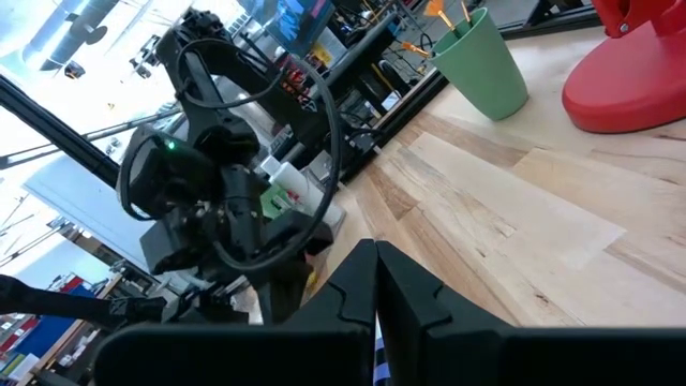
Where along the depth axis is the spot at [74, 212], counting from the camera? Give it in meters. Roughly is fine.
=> Roughly 3.3 m
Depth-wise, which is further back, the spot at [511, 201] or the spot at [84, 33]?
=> The spot at [84, 33]
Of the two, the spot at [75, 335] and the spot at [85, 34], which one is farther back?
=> The spot at [85, 34]
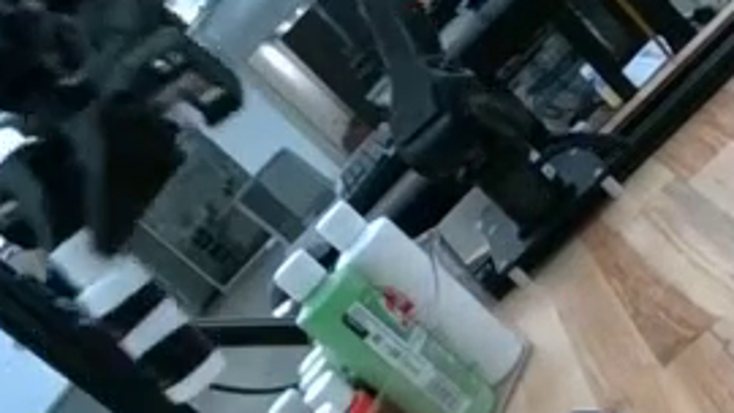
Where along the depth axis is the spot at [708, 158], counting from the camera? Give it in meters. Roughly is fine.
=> Roughly 0.6 m
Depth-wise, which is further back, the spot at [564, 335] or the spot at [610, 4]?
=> The spot at [610, 4]
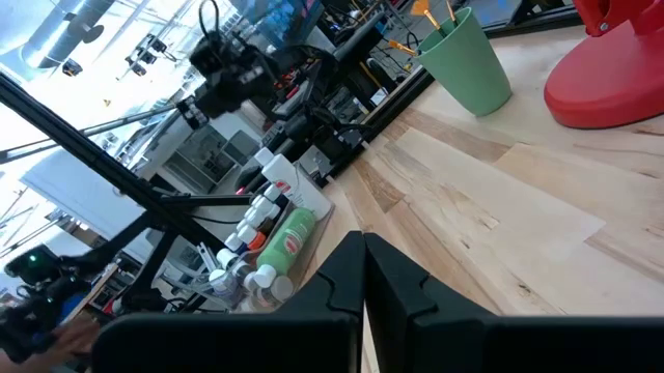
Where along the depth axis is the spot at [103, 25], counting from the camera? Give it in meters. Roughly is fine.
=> Roughly 4.0 m
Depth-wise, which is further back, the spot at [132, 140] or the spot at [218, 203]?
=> The spot at [132, 140]
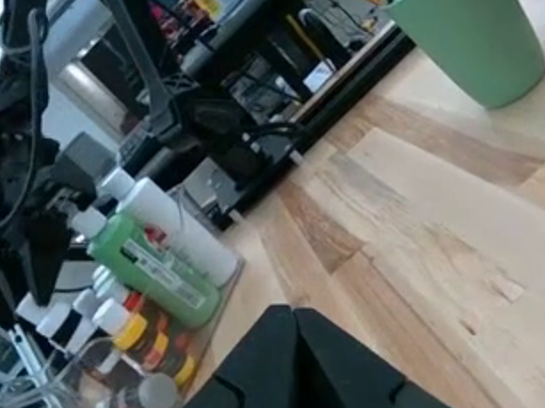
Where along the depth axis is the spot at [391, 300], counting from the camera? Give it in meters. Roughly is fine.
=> Roughly 0.4 m
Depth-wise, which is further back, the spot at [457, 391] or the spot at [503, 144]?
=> The spot at [503, 144]
